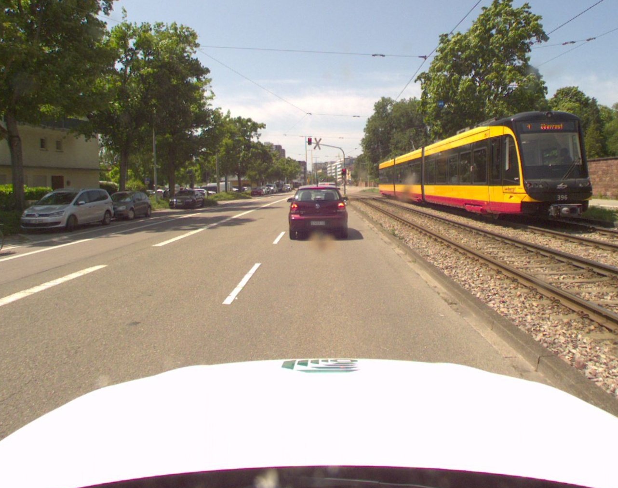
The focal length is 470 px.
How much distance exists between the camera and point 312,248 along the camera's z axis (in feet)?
35.5

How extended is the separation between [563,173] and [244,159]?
201 feet

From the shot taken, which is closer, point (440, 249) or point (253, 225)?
point (440, 249)

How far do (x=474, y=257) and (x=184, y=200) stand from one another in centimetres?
2865

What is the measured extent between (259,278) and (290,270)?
2.56 ft

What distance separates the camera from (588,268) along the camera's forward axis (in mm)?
7871

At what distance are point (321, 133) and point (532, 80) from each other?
21.0m

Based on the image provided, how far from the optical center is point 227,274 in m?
7.93

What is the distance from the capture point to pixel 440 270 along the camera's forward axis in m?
7.53

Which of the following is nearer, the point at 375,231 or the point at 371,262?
the point at 371,262

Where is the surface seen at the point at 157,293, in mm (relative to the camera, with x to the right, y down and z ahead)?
(-2107, 643, 6661)

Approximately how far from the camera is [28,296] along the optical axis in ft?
21.4

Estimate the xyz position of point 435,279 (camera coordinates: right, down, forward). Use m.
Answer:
(1.97, 0.52, 7.45)

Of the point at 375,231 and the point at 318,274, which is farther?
the point at 375,231

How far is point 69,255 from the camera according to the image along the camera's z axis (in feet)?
36.1

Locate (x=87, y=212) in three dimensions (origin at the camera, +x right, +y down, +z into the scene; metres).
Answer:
(-9.29, -1.36, 19.62)

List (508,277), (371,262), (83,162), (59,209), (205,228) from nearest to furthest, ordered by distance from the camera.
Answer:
(508,277), (371,262), (205,228), (59,209), (83,162)

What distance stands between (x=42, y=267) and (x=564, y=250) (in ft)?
35.0

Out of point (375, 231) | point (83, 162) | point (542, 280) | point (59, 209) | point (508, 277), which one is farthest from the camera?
point (83, 162)

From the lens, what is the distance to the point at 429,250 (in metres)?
10.2

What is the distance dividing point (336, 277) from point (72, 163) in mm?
35425

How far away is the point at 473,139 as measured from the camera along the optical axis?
16915mm

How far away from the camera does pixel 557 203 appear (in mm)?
14505
